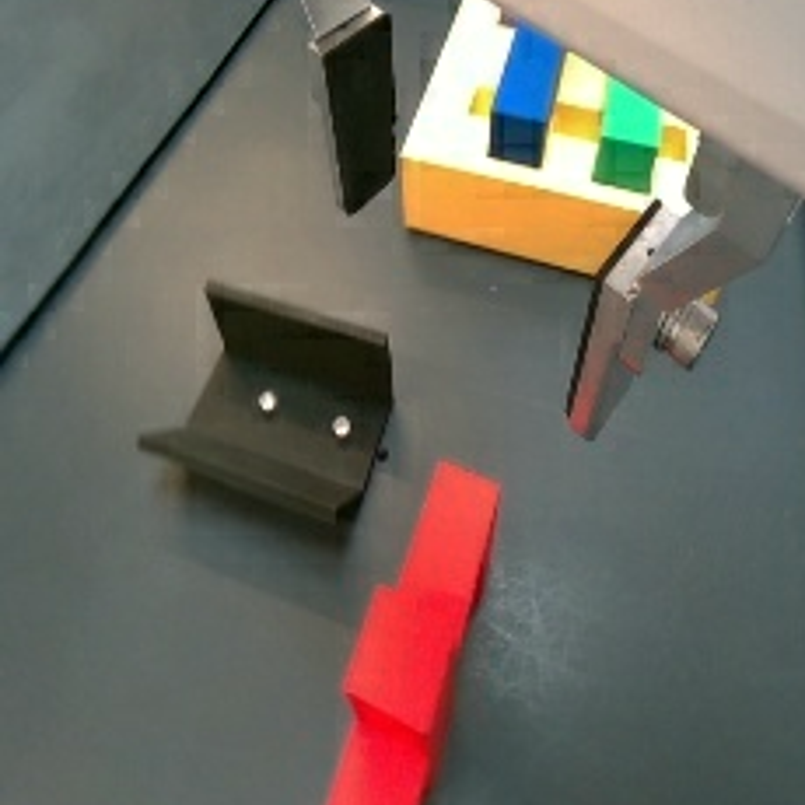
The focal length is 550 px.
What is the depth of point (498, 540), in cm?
31.3
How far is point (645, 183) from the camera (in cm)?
36.0
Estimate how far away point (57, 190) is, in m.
0.409
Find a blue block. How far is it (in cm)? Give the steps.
Position in the image: (523, 103)
Opposite edges: (497, 89), (551, 101)
Apparent span = sqrt((551 - 497)^2 + (101 - 89)^2) = 55 px
True span: about 3.7 cm
Distance = focal length * true span / apparent span = 550 * 3.7 / 55 = 37.0 cm
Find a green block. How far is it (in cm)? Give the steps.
Position in the image: (631, 124)
Opposite edges: (603, 132), (659, 142)
Apparent span = sqrt((659 - 603)^2 + (142 - 132)^2) = 57 px
True span: about 3.5 cm
Distance = focal length * true span / apparent span = 550 * 3.5 / 57 = 33.8 cm
